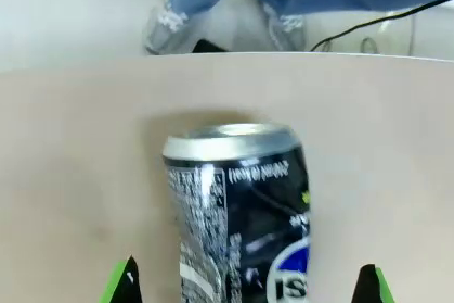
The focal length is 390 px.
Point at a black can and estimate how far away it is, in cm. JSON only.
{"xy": [237, 180], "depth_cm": 12.7}
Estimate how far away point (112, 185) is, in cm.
16.7
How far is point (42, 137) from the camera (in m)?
0.157
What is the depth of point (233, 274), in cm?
13.7
